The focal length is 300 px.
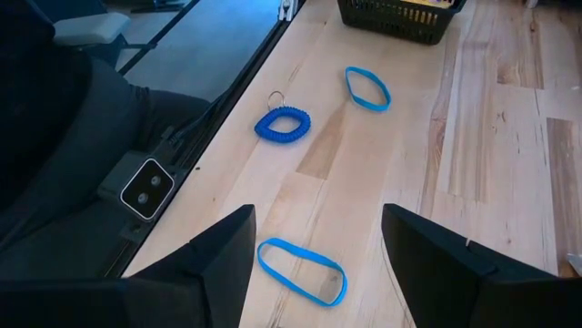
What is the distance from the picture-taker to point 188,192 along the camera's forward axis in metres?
0.285

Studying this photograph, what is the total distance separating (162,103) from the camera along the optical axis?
65.1cm

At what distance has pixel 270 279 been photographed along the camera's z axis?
0.230 m

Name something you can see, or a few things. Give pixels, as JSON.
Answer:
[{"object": "blue band", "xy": [302, 271]}]

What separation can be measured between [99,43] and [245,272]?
0.722m

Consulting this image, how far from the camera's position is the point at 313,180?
276 millimetres

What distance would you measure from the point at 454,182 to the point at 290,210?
146 mm

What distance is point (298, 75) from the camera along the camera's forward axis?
363 mm

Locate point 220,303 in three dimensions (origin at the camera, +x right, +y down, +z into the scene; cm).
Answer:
(-1.8, 3.2, 6.8)

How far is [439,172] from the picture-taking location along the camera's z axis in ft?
0.872

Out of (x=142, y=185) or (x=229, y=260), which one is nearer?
(x=229, y=260)

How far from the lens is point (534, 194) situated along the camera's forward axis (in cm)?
24.3

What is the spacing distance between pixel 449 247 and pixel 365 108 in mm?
263

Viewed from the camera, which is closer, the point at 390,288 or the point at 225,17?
the point at 390,288

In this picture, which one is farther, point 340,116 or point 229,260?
point 340,116

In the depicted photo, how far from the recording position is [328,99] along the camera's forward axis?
33.3cm

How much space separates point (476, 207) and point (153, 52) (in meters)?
2.131

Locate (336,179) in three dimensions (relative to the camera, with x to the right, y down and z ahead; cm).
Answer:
(3.7, 1.4, 27.4)
